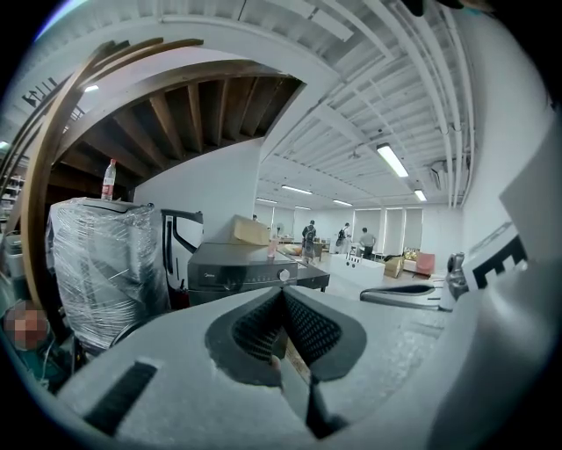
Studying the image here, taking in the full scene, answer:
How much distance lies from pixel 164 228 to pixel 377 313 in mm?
1588

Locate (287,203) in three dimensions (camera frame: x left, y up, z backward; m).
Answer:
(-0.247, 0.723, -5.347)

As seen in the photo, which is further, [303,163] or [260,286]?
[303,163]

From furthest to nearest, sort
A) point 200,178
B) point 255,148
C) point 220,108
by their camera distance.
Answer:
1. point 255,148
2. point 200,178
3. point 220,108

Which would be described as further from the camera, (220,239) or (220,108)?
(220,239)

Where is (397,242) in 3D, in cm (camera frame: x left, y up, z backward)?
(-468.6, -84.9, -434.6)

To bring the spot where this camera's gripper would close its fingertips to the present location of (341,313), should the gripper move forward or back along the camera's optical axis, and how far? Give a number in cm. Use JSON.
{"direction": "back", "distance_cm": 4.6}

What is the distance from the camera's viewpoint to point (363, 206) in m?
5.31

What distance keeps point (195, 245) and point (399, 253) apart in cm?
640.4

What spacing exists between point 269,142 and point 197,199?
1.43 meters

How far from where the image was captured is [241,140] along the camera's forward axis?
1838mm

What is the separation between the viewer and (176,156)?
4.440 feet

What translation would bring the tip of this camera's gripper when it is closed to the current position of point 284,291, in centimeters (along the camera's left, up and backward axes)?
(0.6, -0.3, 1.0)

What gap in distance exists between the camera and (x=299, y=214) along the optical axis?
5760mm

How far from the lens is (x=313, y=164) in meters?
3.13

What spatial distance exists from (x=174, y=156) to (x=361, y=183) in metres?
4.55

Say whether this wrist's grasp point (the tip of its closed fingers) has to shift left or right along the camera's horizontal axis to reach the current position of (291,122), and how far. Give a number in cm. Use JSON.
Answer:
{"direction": "right", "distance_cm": 12.8}

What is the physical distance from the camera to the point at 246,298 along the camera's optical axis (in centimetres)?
8.9

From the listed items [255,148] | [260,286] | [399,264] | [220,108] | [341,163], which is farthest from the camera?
[399,264]

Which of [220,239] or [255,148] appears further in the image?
[255,148]

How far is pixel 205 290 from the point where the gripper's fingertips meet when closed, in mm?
627

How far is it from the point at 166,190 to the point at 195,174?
17.91 inches

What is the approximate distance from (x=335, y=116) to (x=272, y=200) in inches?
154.16

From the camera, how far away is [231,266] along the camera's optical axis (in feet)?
1.94

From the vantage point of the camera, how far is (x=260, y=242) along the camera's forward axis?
145.9 centimetres

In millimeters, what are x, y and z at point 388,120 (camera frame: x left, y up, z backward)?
(-1467, 1378, -1257)

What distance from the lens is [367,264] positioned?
3.10 metres
